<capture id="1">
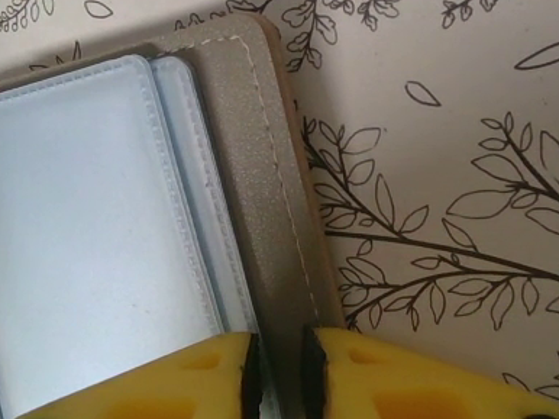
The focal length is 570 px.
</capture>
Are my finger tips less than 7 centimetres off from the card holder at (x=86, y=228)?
yes
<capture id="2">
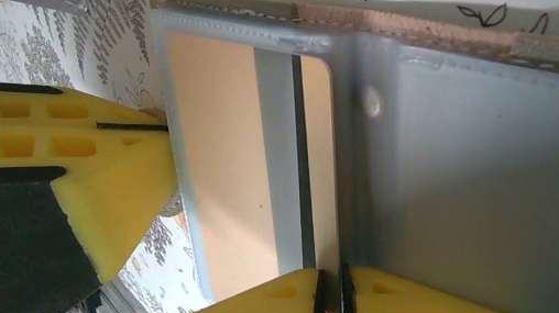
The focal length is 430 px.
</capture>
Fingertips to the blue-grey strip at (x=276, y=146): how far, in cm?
3.3 centimetres
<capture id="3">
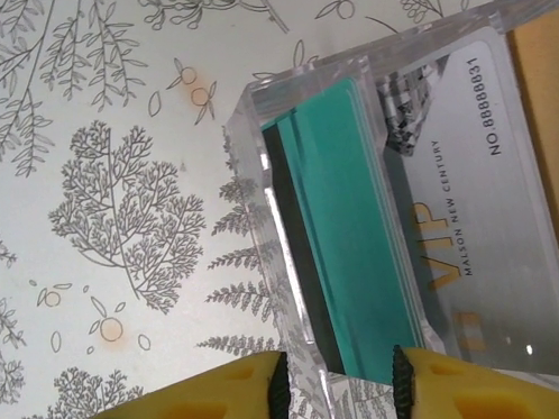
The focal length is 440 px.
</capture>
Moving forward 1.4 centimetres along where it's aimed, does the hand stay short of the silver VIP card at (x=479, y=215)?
yes
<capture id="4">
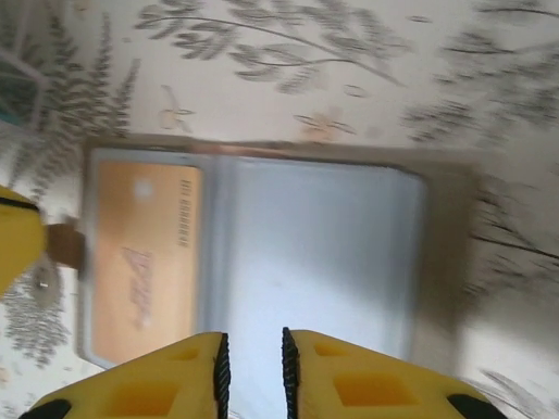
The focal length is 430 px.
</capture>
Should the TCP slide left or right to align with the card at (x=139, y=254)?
left
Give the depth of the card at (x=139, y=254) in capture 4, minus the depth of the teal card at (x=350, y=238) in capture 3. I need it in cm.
4.6 centimetres
